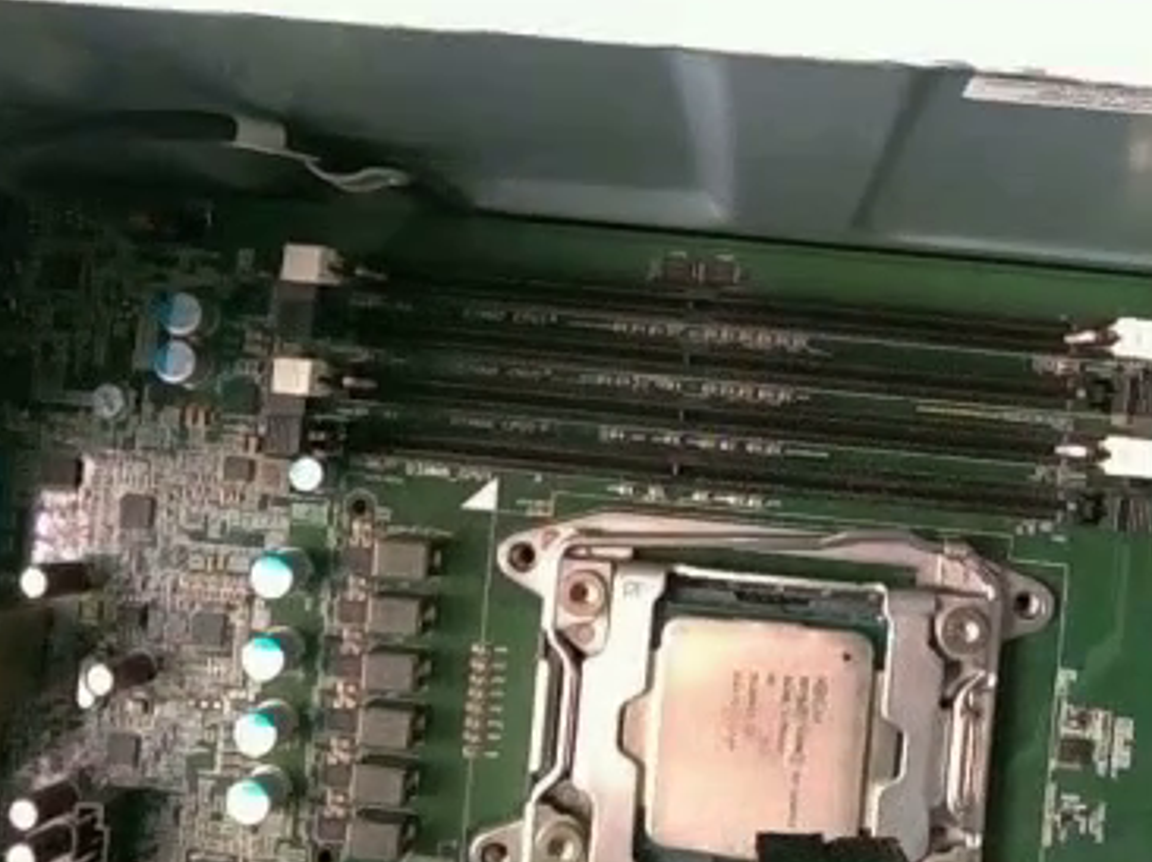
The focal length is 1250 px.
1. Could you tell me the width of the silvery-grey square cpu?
1.6 inches
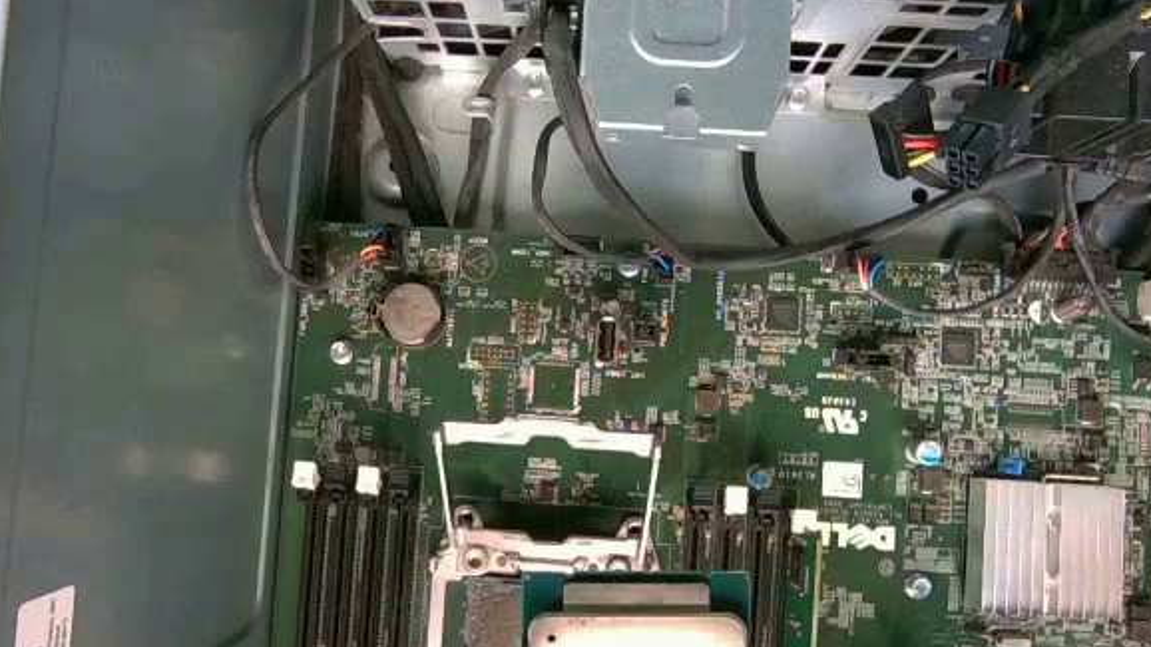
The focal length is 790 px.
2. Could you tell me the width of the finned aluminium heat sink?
1.9 inches
